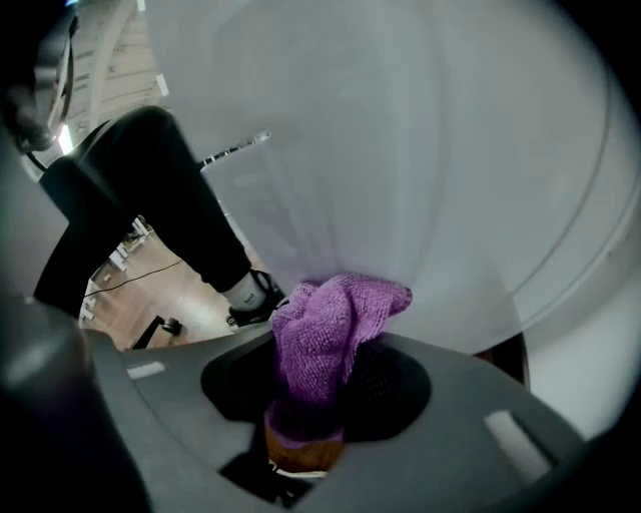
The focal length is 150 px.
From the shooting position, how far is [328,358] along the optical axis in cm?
6.2

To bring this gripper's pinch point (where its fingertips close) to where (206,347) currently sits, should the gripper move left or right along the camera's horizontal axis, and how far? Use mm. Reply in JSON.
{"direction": "left", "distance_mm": 46}

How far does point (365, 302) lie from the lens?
0.245 feet

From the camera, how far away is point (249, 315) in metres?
0.311

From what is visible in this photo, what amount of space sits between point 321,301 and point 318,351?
0.078 feet

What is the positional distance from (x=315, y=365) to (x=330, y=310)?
0.087 feet

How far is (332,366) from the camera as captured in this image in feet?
0.202

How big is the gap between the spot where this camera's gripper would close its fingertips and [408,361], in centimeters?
7.2

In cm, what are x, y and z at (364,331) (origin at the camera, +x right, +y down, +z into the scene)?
(2.3, 3.9, 7.0)

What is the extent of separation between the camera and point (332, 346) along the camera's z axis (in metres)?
0.063

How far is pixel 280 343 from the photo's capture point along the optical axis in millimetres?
70

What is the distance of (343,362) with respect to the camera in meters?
0.068

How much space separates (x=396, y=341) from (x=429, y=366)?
0.022 metres

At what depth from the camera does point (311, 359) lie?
6.1 centimetres

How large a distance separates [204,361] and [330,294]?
65mm

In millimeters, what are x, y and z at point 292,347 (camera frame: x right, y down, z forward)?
(-12, 44, 64)

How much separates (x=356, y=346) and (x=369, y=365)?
0.012 metres

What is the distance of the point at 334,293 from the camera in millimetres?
75

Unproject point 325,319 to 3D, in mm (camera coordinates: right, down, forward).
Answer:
(3, 30, 67)

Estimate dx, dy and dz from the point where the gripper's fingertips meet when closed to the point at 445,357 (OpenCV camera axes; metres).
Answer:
(0.062, -0.008, -0.060)
